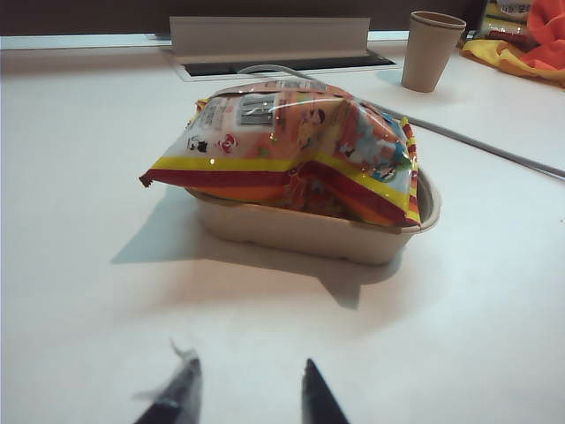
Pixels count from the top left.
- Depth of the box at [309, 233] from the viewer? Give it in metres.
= 0.272
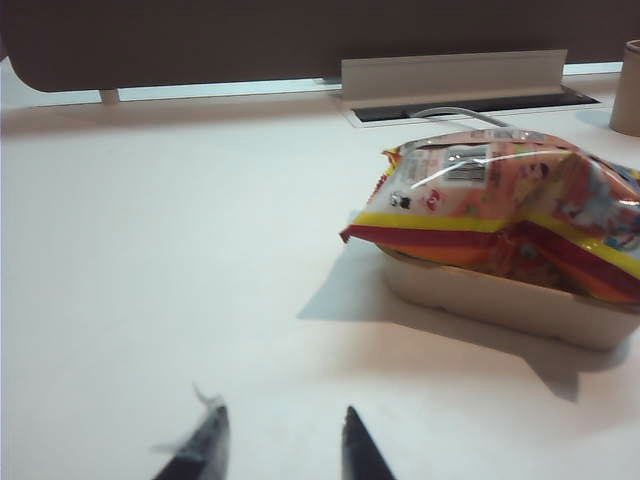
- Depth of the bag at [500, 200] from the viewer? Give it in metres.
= 0.244
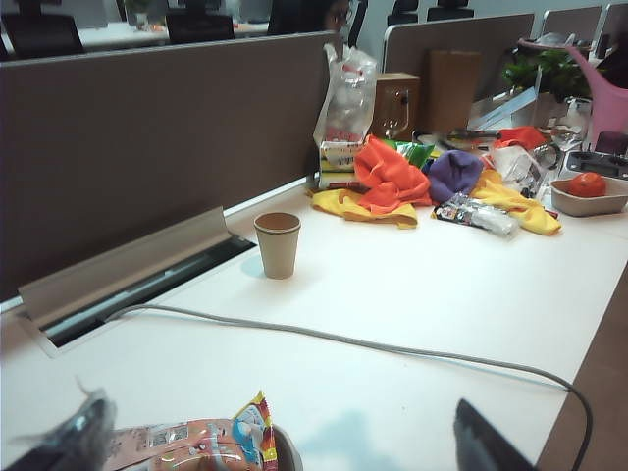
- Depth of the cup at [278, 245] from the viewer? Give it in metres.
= 0.727
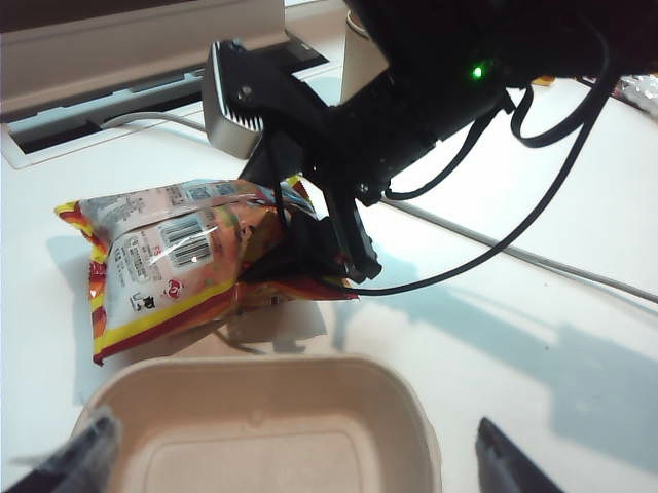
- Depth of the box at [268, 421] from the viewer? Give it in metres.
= 0.295
